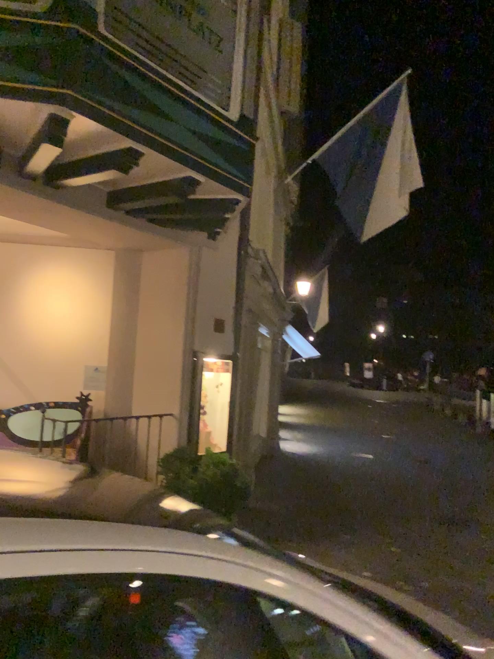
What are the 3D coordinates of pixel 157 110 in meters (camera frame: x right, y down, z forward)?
(-0.57, -1.35, 3.48)

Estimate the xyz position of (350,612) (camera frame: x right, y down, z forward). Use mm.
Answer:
(205, 573, 1080)

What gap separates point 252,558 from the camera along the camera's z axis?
42.8 inches

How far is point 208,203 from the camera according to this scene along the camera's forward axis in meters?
4.34

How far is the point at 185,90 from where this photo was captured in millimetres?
3697

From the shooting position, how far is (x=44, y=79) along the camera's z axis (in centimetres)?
294

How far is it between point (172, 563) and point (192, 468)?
11.9 ft

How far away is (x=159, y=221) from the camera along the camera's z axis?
183 inches

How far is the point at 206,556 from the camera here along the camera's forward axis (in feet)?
3.32

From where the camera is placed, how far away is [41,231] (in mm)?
4848

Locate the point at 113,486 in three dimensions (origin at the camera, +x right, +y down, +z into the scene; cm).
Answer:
(-28, 35, 117)

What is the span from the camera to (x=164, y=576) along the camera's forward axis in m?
0.94

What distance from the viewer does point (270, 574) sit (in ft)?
3.47

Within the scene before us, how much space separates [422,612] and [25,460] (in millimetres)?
1454

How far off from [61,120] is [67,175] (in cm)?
67

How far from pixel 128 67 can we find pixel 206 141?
786 mm

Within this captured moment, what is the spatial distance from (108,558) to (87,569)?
36 millimetres
